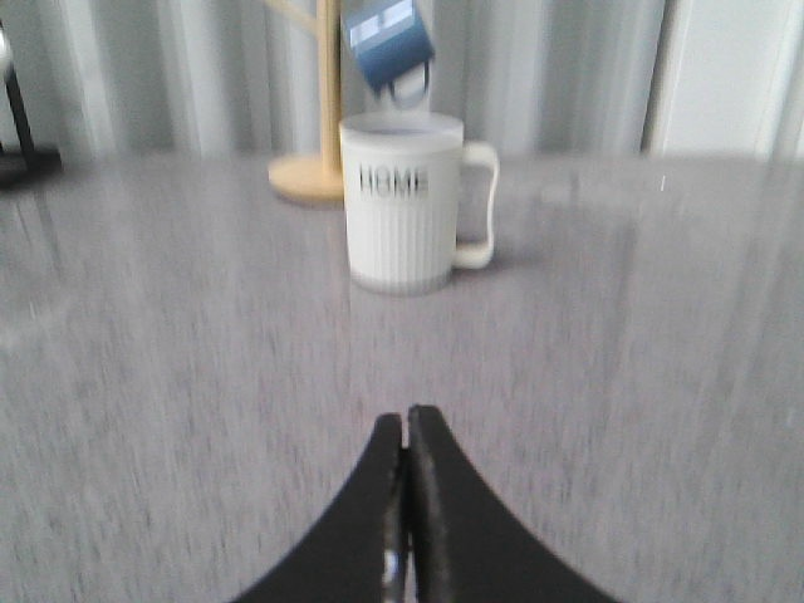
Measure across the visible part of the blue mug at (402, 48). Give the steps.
Physical span ≈ 6.7 cm
Edges: (359, 68), (428, 37)
Span in the image = sqrt((428 - 359)^2 + (68 - 37)^2) = 76 px
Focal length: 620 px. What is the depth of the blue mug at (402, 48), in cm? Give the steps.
Distance from the camera = focal length * physical span / span in the image = 620 * 6.7 / 76 = 54.7 cm
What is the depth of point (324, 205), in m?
0.59
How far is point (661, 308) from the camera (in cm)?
40.7
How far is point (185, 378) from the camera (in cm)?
32.8
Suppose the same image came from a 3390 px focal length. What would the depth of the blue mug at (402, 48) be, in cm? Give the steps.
Distance from the camera = focal length * physical span / span in the image = 3390 * 6.7 / 76 = 298.9 cm
